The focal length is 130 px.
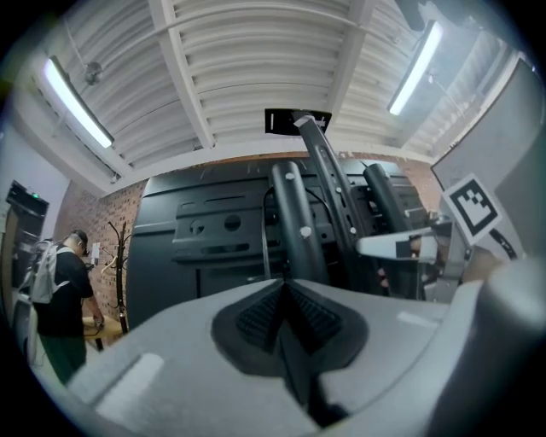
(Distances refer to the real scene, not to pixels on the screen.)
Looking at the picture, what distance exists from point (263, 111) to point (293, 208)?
5.194 ft

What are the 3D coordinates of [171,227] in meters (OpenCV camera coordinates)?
(-0.276, 0.025, 0.280)

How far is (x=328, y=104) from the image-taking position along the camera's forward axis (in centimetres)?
113.5

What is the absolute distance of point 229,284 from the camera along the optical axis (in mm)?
242

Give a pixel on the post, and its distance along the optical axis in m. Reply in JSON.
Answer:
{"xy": [299, 230], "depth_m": 0.167}

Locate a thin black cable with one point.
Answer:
(264, 240)

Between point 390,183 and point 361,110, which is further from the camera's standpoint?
point 361,110

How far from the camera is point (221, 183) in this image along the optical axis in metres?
0.351

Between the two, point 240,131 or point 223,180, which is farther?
point 240,131

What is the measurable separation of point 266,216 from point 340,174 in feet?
0.643

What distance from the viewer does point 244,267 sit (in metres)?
0.259

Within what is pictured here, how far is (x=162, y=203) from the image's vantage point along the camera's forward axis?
311 millimetres

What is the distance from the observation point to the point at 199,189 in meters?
0.340

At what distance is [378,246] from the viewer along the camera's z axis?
0.137 metres

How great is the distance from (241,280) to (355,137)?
2.362m

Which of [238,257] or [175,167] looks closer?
[238,257]

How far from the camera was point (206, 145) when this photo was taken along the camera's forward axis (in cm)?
127.6

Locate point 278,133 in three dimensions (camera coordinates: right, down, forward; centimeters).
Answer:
(0.4, -33.8, 46.4)

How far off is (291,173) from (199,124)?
143.4cm
